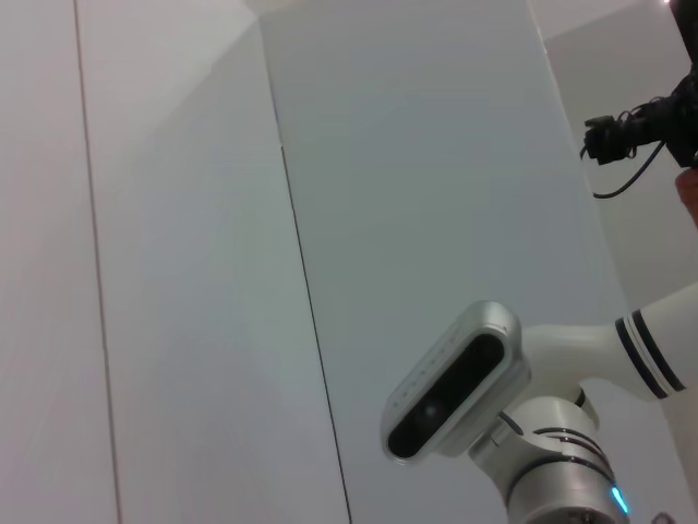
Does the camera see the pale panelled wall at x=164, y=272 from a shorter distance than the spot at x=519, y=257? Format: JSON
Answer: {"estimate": true}
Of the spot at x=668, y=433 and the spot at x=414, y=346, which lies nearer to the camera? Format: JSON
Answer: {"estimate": "spot at x=668, y=433"}
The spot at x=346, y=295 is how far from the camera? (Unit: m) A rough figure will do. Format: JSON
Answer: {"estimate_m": 0.90}
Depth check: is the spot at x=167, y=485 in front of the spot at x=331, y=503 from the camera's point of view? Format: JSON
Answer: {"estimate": true}
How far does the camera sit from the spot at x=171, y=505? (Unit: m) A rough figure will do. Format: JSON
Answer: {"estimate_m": 0.57}
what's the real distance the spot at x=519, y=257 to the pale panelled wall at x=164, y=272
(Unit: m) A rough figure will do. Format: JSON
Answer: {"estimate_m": 0.42}
